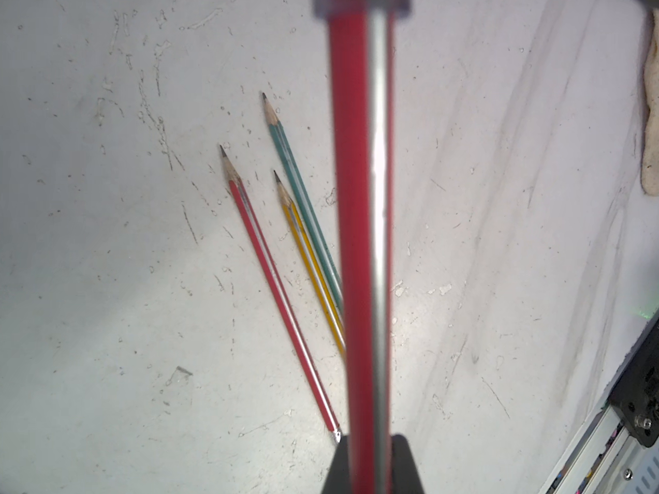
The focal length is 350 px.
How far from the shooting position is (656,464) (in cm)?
29.6

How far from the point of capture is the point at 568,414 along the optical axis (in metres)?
0.269

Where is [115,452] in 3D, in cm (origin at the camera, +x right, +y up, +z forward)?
(-10.8, -10.0, 19.4)

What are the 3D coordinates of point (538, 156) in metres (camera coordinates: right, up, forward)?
(0.165, 0.066, 0.257)

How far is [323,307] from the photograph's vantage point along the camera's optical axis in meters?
0.217

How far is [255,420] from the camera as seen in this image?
0.209m

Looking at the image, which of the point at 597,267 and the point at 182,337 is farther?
the point at 597,267

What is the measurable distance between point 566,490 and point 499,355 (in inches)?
5.76

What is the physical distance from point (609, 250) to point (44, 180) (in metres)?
0.393

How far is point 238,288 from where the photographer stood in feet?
0.677

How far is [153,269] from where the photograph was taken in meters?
0.197

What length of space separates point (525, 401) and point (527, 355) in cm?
3.5

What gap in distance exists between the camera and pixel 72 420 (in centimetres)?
18.9

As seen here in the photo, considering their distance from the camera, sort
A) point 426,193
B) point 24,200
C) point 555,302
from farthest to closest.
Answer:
point 555,302
point 426,193
point 24,200

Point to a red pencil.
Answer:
[360,221]

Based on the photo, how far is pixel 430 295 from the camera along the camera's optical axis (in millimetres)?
235

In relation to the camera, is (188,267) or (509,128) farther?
(509,128)

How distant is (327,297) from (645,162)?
1.022 ft
